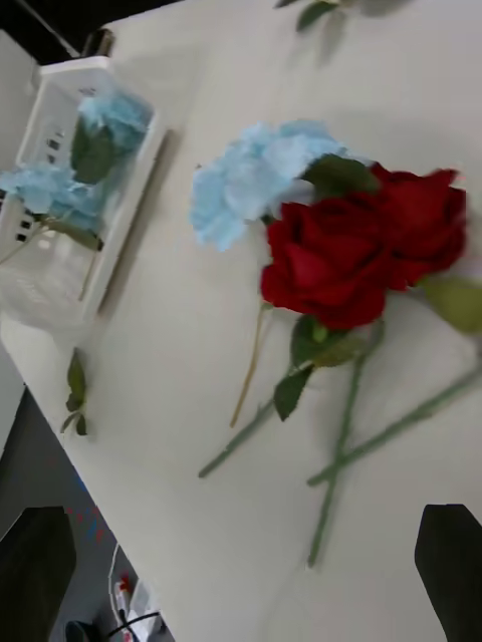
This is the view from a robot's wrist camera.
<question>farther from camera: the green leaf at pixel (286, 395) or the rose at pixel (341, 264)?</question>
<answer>the green leaf</answer>
